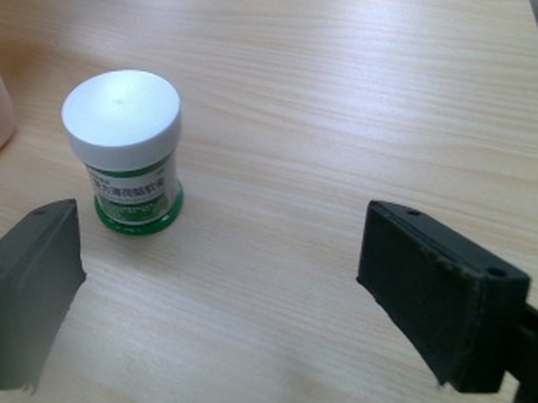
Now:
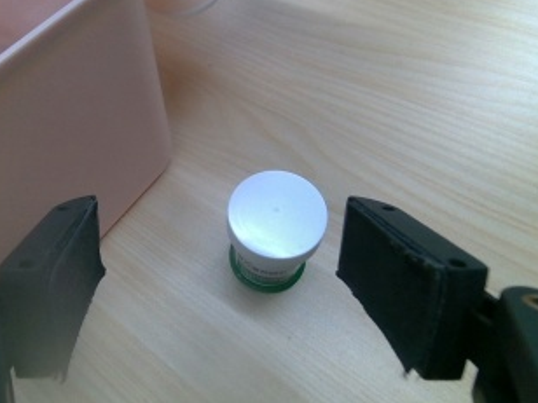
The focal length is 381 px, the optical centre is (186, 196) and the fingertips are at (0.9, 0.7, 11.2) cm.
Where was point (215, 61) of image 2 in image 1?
[60, 39]
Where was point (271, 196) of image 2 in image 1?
[112, 92]
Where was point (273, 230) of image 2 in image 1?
[116, 122]
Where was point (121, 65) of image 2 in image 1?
out of view
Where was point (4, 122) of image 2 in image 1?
out of view
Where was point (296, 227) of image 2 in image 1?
[144, 114]
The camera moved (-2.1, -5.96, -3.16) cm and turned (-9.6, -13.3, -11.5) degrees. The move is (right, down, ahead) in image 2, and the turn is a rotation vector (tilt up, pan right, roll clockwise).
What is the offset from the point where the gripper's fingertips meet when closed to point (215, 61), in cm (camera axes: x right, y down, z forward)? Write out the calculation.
Match in image 1: (60, 39)
Lens distortion: small
With the camera's turn undone = (60, 39) rotated by (9.6, 13.3, 11.5) degrees = (187, -48)
Shift in y = -48 - 61 = -109 px
Pixels from centre = -48 - 196 = -244 px
Depth = (focal length · move down - pixels from centre · move ahead) / shift = (381 · (-5.96) - (-244) · (-3.16)) / (-109) = (-2270.76 - 771.04) / (-109) = -3041.8 / (-109) = 27.9 cm
Right of the camera = (x - centre x) · depth / focal length = (215 - 186) · 27.9 / 381 = 2.1 cm
Down from the camera = (y - centre y) · depth / focal length = (61 - 196) · 27.9 / 381 = -9.9 cm
From the fingertips = (right, down, depth) - fingertips = (2.1, -9.9, 27.9) - (0.9, 0.7, 11.2) = (1.2, -10.6, 16.7) cm
Between the fingers? no
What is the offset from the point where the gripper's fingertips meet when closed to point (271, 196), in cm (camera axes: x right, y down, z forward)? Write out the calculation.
Match in image 1: (112, 92)
Lens distortion: small
With the camera's turn undone = (112, 92) rotated by (9.6, 13.3, 11.5) degrees = (229, 17)
Shift in y = 17 - 196 = -179 px
Pixels from centre = 17 - 196 = -179 px
Depth = (focal length · move down - pixels from centre · move ahead) / shift = (381 · (-5.96) - (-179) · (-3.16)) / (-179) = (-2270.76 - 565.64) / (-179) = -2836.4 / (-179) = 15.8 cm
Right of the camera = (x - centre x) · depth / focal length = (271 - 186) · 15.8 / 381 = 3.5 cm
Down from the camera = (y - centre y) · depth / focal length = (196 - 196) · 15.8 / 381 = 0.0 cm
From the fingertips = (right, down, depth) - fingertips = (3.5, 0.0, 15.8) - (0.9, 0.7, 11.2) = (2.6, -0.7, 4.6) cm
Between the fingers? no
